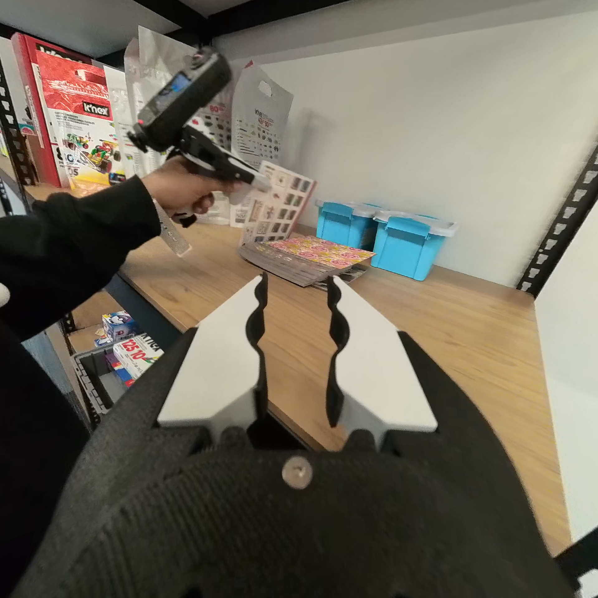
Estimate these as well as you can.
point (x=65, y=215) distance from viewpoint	0.266 m
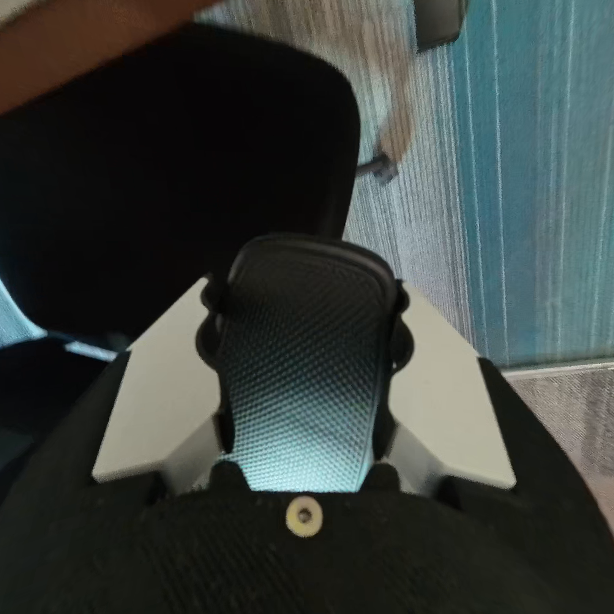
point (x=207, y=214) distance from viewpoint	0.355 m
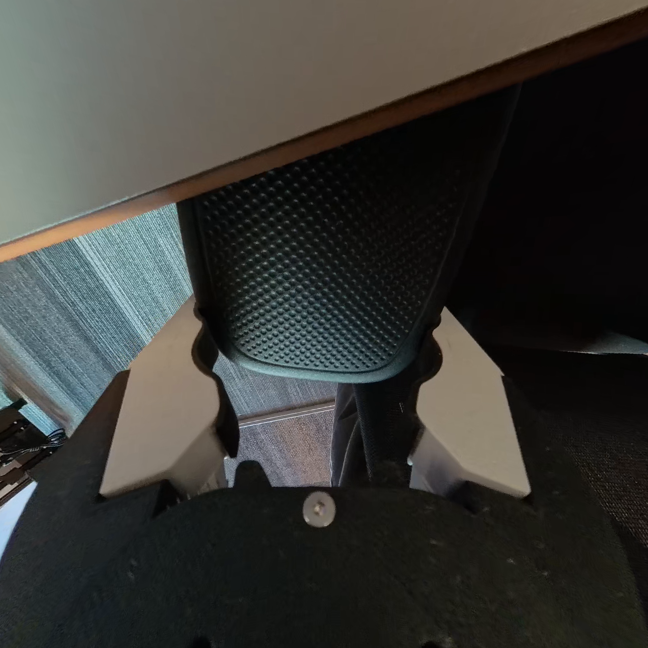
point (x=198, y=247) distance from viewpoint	0.098 m
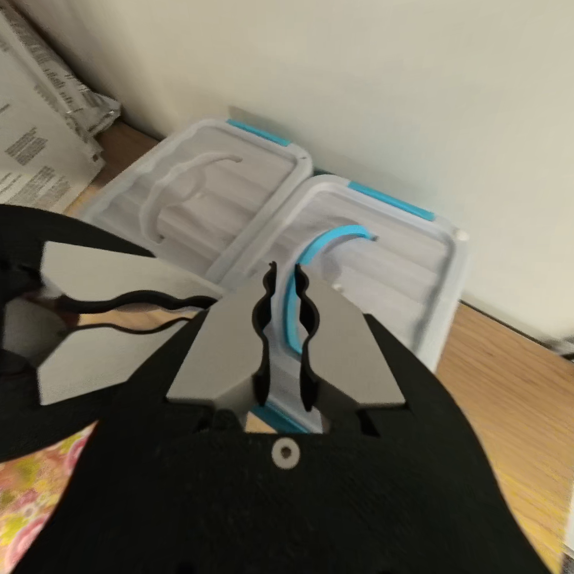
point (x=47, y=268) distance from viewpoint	0.095 m
